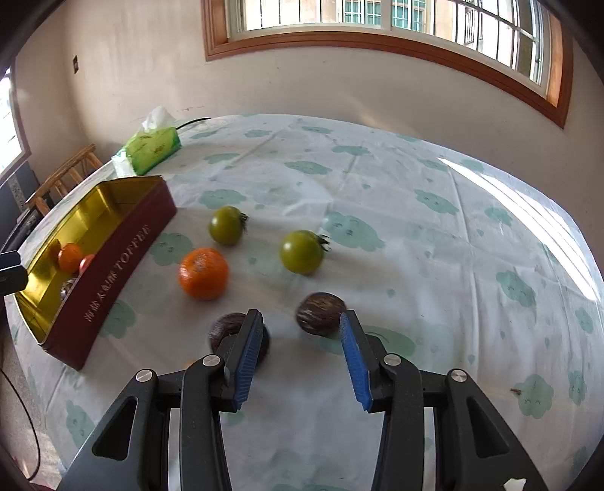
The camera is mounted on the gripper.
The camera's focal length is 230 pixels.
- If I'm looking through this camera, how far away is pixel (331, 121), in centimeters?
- 47.3 cm
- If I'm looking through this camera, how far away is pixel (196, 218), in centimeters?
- 25.1 cm
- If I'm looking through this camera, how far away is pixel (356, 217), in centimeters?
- 24.4 cm
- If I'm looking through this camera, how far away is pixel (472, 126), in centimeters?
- 56.2 cm
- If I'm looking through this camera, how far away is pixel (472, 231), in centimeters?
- 23.1 cm
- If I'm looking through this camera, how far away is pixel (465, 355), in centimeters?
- 13.8 cm
